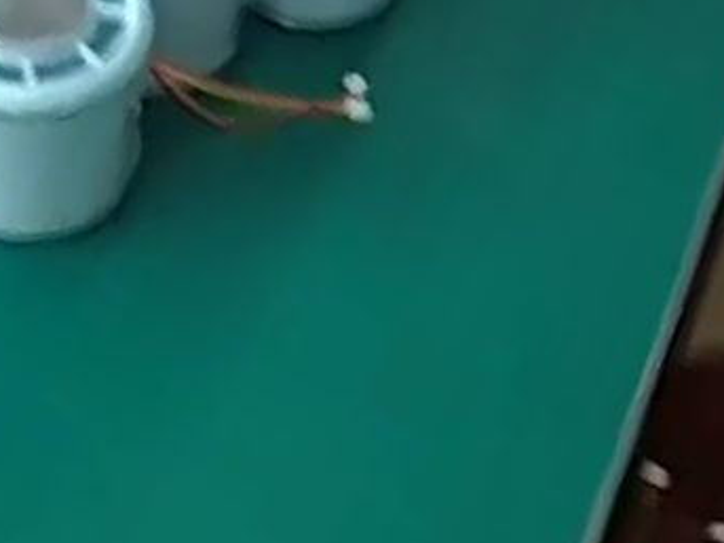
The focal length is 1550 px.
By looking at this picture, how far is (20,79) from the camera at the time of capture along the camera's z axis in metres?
0.35

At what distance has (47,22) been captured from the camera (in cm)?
35.5

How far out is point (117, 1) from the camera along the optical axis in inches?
14.42

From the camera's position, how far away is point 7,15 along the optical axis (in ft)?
1.16

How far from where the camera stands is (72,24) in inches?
14.07

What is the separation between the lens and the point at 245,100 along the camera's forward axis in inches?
15.72
